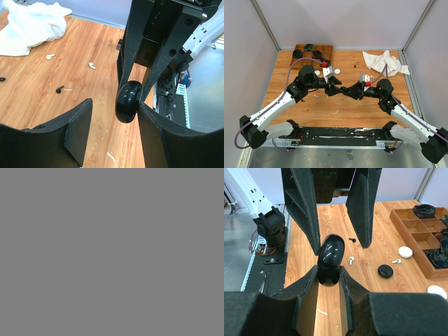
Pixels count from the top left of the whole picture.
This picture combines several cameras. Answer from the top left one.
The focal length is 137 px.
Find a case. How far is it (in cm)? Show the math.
Position in the image: (128, 101)
Edges: (123, 122), (131, 81)
Size in the image = sqrt((131 - 123)^2 + (122 - 81)^2) = 42 px
Real size: about 4.6 cm
Distance from the camera = focal length * real size / size in the image = 137 * 4.6 / 42 = 15.0 cm
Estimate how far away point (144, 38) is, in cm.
17.5
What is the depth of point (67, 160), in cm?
7.6
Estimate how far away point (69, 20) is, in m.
0.635
